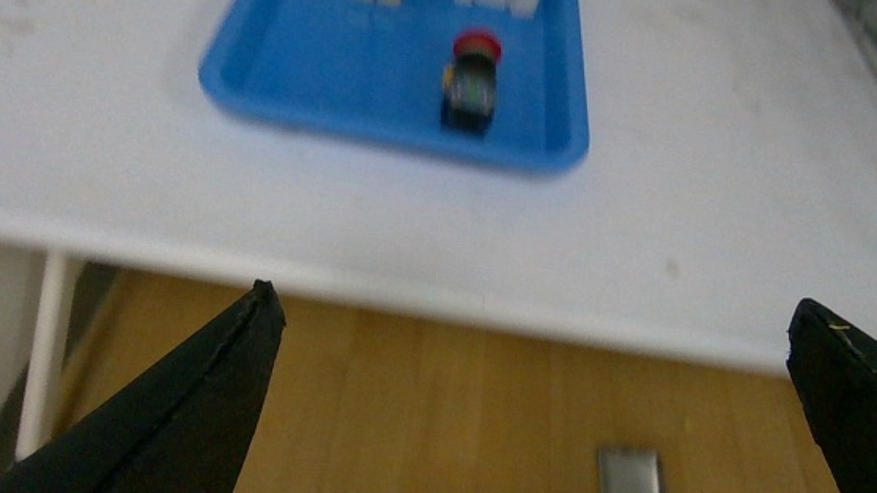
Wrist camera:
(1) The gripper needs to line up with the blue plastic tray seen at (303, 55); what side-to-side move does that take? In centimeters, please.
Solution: It's 13.3 centimeters to the left.
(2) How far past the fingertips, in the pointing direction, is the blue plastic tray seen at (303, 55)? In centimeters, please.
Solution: 37.1 centimeters or so.
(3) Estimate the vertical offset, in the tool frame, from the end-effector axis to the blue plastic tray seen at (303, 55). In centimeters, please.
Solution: You'd move 9.8 centimeters down.
